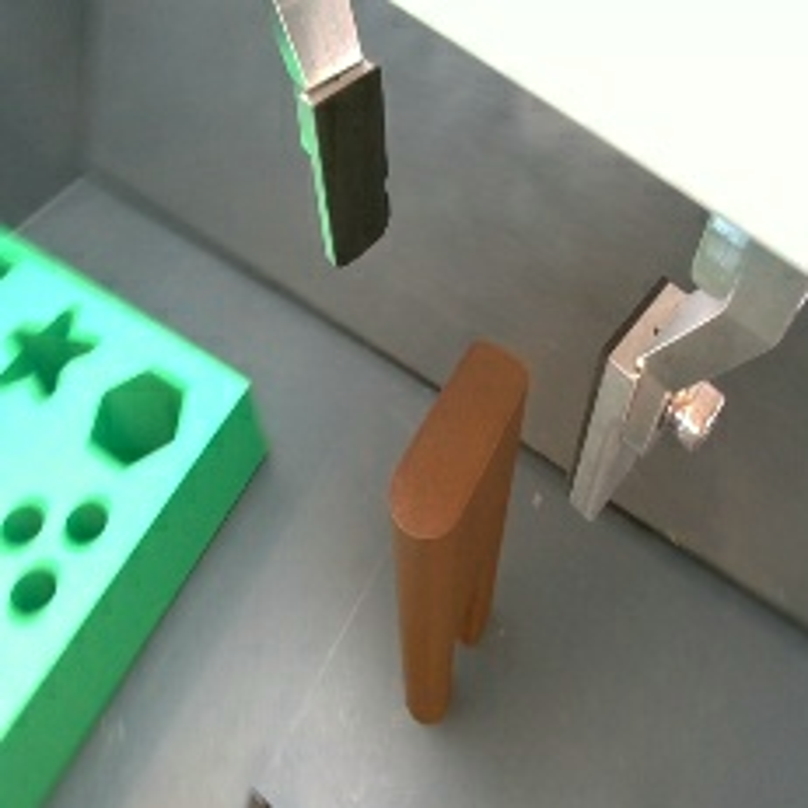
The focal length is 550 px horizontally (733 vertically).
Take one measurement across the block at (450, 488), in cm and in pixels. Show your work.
Real size ≈ 15.1 cm
Edges: (413, 716), (475, 344)
Size in pixels = √((475 - 413)² + (716 - 344)²) = 377 px
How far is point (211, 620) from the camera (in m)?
0.30
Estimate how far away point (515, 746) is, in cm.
27.6
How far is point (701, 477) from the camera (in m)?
0.31
